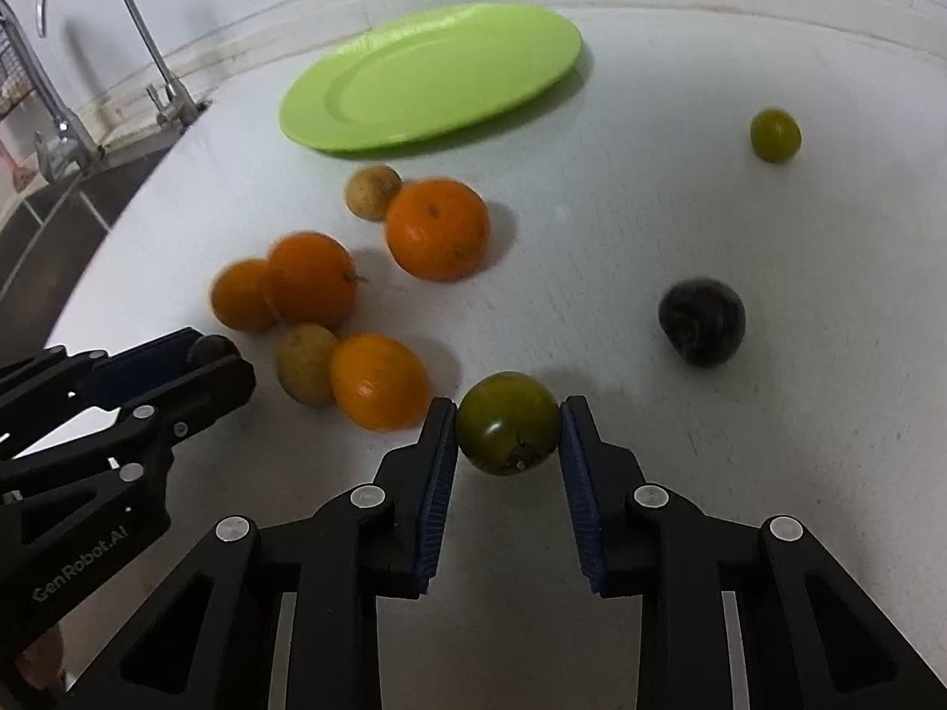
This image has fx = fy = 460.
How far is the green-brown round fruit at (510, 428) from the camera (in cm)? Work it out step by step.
Actual span ≈ 2.6 cm
Endpoints: (487, 376), (528, 469)
Apparent span = √((528 − 487)² + (469 − 376)²) = 102 px
Distance from the camera = focal length × actual span ÷ apparent span = 460 × 2.6 ÷ 102 = 11.7 cm
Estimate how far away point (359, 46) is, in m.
0.339
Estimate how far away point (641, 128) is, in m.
0.234
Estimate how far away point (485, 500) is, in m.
0.131
